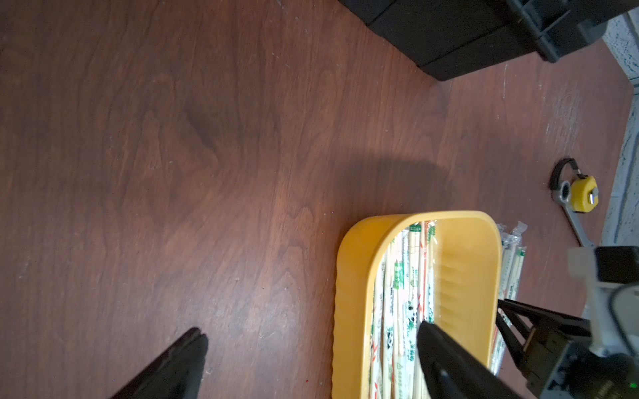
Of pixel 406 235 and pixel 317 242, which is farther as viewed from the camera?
pixel 406 235

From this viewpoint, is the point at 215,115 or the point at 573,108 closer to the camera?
the point at 215,115

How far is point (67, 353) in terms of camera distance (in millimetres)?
140

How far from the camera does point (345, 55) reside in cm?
19.9

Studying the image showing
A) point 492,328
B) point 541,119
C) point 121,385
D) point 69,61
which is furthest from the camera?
point 541,119

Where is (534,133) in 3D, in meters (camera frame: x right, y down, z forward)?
(0.338, -0.100, 0.344)

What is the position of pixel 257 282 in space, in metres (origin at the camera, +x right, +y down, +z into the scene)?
(-0.048, 0.062, 0.186)

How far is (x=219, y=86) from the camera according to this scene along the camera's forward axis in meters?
0.161

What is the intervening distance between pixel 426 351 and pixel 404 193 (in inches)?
6.94

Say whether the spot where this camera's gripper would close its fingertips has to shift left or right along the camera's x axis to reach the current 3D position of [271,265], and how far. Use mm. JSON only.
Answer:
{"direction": "left", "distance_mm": 38}

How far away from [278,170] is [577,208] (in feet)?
1.845

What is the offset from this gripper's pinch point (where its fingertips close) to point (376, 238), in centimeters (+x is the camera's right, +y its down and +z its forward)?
(4.5, -2.6, 7.0)

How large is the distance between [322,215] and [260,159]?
0.234 feet

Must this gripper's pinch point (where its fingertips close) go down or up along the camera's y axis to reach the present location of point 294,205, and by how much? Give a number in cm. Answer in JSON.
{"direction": "up", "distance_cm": 4.8}

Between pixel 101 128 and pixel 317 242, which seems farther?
pixel 317 242

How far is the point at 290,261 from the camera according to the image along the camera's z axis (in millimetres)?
197

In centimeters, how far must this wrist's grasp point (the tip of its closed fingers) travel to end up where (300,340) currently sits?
13.4

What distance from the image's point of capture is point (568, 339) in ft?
0.692

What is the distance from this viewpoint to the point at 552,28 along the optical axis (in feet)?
0.468

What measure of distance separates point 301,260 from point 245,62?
0.511 feet

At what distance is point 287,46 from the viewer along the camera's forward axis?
0.583ft

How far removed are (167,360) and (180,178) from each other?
0.384 feet

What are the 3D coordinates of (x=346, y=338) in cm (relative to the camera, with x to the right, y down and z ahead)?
(2.7, 10.7, 18.8)

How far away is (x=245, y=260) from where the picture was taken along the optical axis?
0.592 feet

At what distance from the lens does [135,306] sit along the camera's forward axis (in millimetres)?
153

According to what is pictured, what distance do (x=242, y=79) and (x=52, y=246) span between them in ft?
0.504

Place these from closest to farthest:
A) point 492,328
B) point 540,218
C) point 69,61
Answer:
1. point 69,61
2. point 492,328
3. point 540,218
